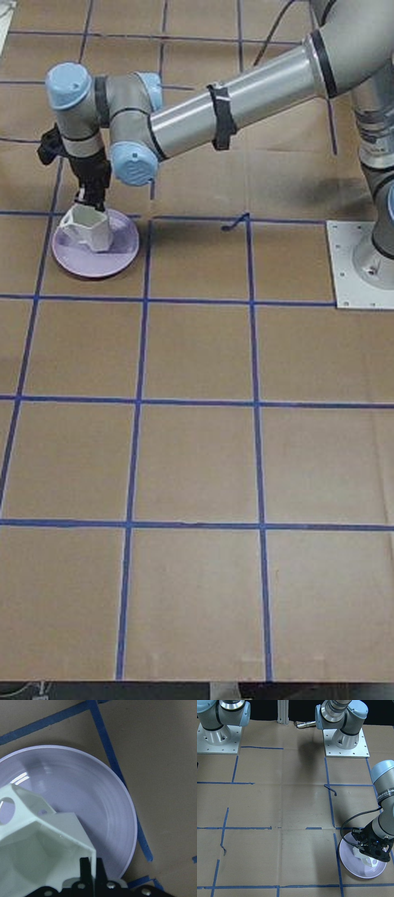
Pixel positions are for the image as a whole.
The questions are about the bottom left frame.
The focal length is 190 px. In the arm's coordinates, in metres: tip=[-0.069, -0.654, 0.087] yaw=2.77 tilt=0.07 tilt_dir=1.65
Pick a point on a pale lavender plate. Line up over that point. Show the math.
Pale lavender plate: pixel (81, 790)
Spot straight below the gripper: (86, 833)
Error right in the image ≈ -0.005 m
Error up in the image ≈ 0.055 m
Image right, in the arm's axes = (cos(yaw), sin(yaw)) = (cos(2.77), sin(2.77)) = (-0.932, 0.363)
Image up, in the arm's axes = (-sin(yaw), cos(yaw)) = (-0.363, -0.932)
Move = error right * image right + error up * image up = -0.005 * (-0.932, 0.363) + 0.055 * (-0.363, -0.932) = (-0.015, -0.053) m
Target = tip + move = (-0.069, -0.654) + (-0.015, -0.053) = (-0.084, -0.707) m
Distance to move = sqrt((-0.015)^2 + (-0.053)^2) = 0.055 m
Lined up before the move (within 0.02 m)? 0.055 >= 0.02, so no
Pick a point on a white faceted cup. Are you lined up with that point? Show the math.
White faceted cup: pixel (36, 852)
Spot straight below the gripper: (86, 833)
Error right in the image ≈ -0.058 m
Error up in the image ≈ -0.011 m
Image right, in the arm's axes = (cos(yaw), sin(yaw)) = (cos(2.77), sin(2.77)) = (-0.932, 0.363)
Image up, in the arm's axes = (-sin(yaw), cos(yaw)) = (-0.363, -0.932)
Move = error right * image right + error up * image up = -0.058 * (-0.932, 0.363) + (-0.011) * (-0.363, -0.932) = (0.058, -0.011) m
Target = tip + move = (-0.069, -0.654) + (0.058, -0.011) = (-0.011, -0.665) m
Distance to move = sqrt(0.058^2 + (-0.011)^2) = 0.059 m
Lined up (within 0.02 m)? 0.059 >= 0.02, so no
